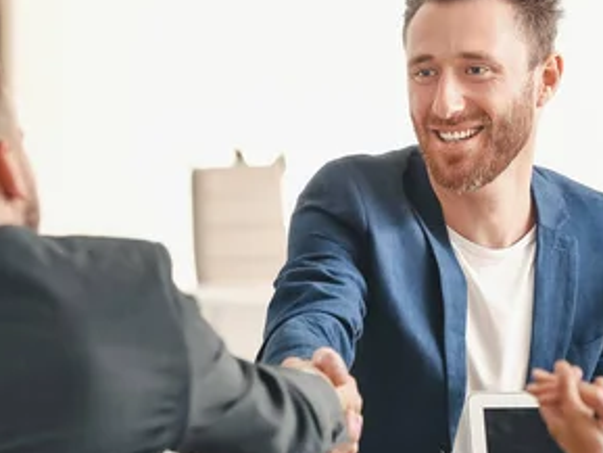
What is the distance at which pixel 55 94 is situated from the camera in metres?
6.84

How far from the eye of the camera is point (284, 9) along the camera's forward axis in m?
6.82

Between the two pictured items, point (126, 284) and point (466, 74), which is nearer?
point (126, 284)

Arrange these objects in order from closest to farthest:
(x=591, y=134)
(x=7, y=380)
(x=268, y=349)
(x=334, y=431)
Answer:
(x=7, y=380) < (x=334, y=431) < (x=268, y=349) < (x=591, y=134)

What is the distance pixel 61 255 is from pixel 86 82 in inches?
201

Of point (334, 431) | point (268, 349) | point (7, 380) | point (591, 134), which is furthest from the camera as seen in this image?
point (591, 134)

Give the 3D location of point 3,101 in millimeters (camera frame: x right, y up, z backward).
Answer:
(-279, 117, -1884)

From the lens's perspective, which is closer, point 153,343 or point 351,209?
point 153,343

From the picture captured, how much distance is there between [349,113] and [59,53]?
1.01 metres

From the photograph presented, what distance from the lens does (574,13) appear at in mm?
6760

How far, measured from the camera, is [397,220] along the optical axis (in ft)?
9.63

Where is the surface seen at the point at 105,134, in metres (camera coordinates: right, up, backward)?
(-0.67, 0.31, -6.84)

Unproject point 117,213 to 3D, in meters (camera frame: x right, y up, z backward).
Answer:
(-0.62, 0.04, -6.83)

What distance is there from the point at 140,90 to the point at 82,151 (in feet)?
0.94

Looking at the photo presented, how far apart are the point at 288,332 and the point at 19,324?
97cm

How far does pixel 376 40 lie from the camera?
6811 millimetres

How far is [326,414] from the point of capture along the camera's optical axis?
2135mm

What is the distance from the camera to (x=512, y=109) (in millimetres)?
3002

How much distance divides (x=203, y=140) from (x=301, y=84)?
1.26 ft

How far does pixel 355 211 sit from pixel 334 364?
0.47m

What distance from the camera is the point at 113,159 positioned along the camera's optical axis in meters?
6.85

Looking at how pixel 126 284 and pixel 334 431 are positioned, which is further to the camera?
pixel 334 431

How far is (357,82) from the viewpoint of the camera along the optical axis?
6.81m
